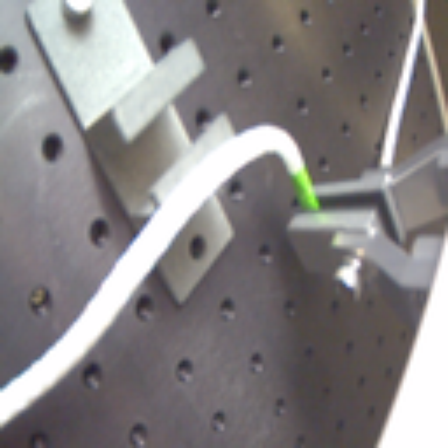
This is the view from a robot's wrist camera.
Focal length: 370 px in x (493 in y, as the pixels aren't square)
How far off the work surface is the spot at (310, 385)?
It's 0.0 centimetres up.

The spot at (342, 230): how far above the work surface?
It's 4.6 centimetres up.

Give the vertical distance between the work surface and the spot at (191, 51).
It's 2.8 centimetres up.

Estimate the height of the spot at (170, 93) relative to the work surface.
Its height is 2.8 centimetres.

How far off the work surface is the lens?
It's 11.2 centimetres up.

